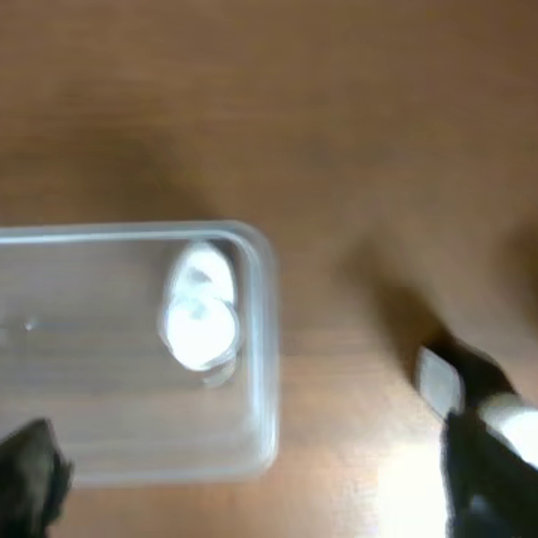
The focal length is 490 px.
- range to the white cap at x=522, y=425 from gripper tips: 21.0 cm
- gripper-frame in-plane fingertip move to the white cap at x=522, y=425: right by 14.5 cm / down by 10.0 cm
